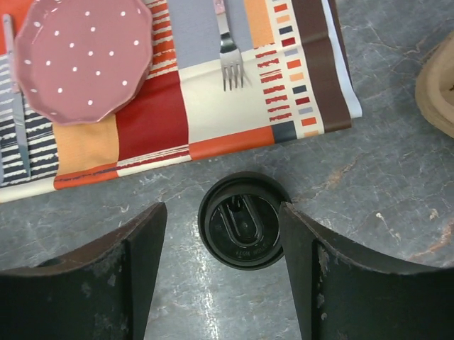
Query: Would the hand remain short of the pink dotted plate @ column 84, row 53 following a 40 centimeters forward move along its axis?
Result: No.
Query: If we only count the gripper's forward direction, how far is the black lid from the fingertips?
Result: 4.2 centimeters.
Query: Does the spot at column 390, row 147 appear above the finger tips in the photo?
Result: Yes.
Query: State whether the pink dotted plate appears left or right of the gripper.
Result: Left.
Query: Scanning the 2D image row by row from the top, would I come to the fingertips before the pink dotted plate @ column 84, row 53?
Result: No.
